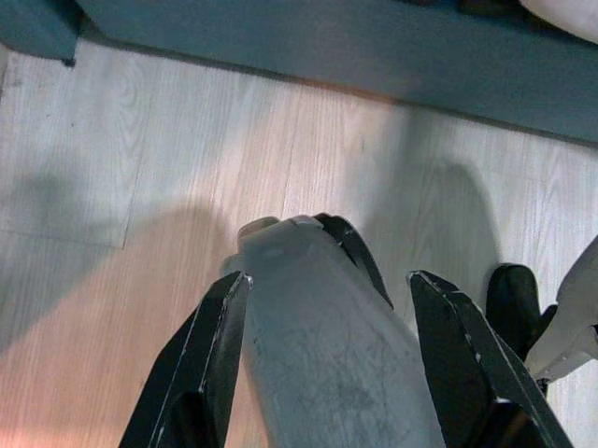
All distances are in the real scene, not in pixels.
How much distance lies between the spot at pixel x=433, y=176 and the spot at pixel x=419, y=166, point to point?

1.0in

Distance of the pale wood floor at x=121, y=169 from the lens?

19.8in

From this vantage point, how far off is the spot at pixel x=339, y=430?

4.1in

